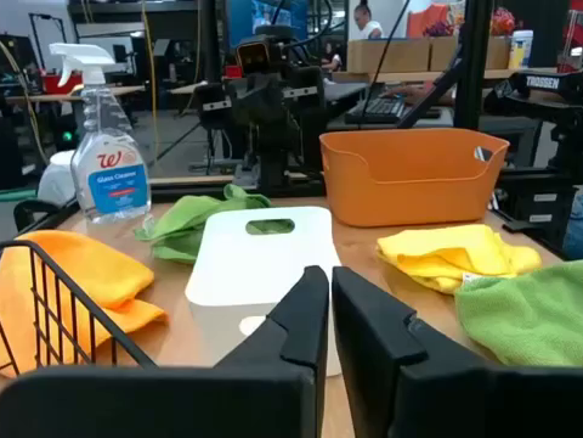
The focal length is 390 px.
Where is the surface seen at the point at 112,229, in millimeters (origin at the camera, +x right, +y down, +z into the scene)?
(-295, 17, 649)

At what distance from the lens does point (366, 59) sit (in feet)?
7.860

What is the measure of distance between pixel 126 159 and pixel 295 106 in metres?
0.303

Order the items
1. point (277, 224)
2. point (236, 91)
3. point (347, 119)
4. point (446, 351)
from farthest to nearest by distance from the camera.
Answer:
point (347, 119)
point (236, 91)
point (277, 224)
point (446, 351)

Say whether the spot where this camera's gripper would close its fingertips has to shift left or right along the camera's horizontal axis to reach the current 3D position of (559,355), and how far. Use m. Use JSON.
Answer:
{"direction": "right", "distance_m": 0.191}

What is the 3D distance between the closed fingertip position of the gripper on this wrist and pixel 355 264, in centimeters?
40.3

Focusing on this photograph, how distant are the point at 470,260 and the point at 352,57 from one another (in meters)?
2.292

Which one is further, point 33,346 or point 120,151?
point 120,151

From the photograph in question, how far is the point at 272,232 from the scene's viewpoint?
0.474 m

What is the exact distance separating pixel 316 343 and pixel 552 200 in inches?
35.53

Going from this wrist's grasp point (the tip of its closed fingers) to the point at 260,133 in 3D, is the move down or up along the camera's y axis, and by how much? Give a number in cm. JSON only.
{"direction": "up", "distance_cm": 17.4}

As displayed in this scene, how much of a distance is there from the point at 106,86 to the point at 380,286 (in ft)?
1.725

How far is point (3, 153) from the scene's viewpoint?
404.2 cm

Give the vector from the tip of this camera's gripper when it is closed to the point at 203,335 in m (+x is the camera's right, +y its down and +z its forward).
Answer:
(-0.077, 0.067, 0.186)

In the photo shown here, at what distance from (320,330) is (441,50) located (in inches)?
106.20

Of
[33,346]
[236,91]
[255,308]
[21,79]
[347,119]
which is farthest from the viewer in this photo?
[21,79]

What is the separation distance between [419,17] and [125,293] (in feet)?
10.964

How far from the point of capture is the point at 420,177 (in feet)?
2.430

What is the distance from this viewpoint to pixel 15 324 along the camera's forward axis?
34.4 cm

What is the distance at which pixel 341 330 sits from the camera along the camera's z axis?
9.6 cm

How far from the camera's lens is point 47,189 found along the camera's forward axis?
2282 mm

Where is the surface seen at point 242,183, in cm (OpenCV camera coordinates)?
(-9.8, -7.1, 78.8)

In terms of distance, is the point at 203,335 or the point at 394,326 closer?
the point at 394,326

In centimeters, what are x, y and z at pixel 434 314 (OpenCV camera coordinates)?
(14.5, 9.7, 39.8)

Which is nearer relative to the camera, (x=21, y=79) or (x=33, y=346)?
(x=33, y=346)

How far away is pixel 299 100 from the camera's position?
57.3 centimetres

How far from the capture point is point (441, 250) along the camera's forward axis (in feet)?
1.452
